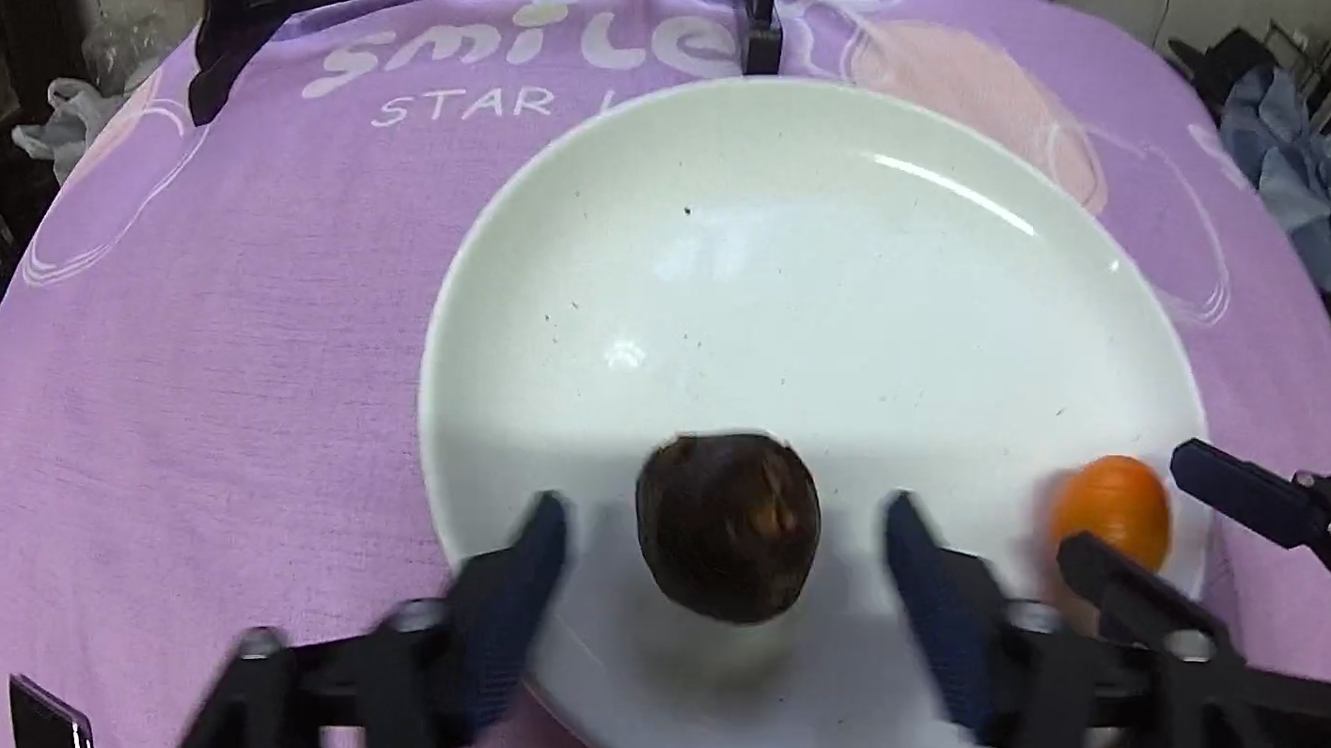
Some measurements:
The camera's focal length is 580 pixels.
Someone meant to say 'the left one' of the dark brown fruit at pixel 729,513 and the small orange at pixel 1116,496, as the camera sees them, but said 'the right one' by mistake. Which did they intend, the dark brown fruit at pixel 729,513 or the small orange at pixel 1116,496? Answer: The dark brown fruit.
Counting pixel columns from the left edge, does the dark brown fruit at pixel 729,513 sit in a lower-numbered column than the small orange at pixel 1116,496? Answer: Yes.
